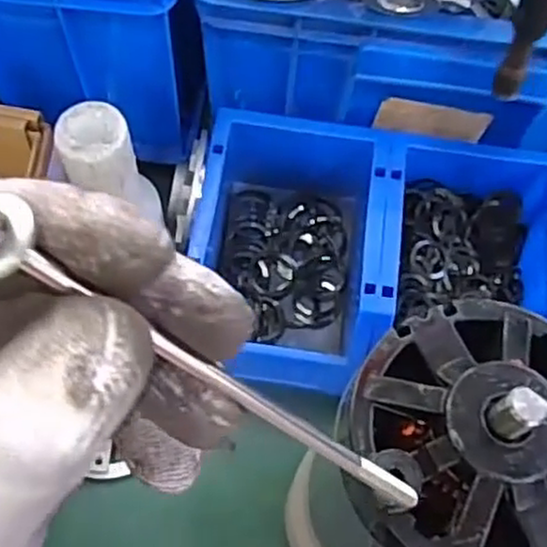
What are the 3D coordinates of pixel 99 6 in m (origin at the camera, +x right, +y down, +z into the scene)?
(-0.089, -0.137, 0.361)

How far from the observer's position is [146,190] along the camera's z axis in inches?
15.23

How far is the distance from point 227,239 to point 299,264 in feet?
0.163

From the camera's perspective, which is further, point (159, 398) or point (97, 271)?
point (159, 398)

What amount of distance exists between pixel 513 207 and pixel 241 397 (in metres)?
0.362

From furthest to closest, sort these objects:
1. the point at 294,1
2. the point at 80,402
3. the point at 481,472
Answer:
1. the point at 294,1
2. the point at 481,472
3. the point at 80,402

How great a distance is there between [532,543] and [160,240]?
13.7 cm

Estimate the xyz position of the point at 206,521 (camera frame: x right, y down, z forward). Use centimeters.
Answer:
(-3.8, 14.0, 40.1)

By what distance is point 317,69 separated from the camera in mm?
419

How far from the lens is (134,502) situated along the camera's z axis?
40.0 cm

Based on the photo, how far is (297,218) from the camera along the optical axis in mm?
477

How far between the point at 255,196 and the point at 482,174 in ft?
0.488

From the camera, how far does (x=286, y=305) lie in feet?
1.481

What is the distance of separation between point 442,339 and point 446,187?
25.8cm

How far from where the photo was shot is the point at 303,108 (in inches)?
17.76

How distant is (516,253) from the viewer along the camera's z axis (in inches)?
17.60

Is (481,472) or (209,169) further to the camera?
(209,169)

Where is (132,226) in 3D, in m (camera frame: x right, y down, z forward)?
(-0.022, -0.007, 0.109)

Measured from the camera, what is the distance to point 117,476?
1.321ft

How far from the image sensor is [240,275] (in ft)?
1.494

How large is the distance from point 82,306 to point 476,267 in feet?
1.223

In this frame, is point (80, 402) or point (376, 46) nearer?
point (80, 402)

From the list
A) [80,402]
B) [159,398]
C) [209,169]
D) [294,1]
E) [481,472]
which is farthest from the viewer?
[209,169]
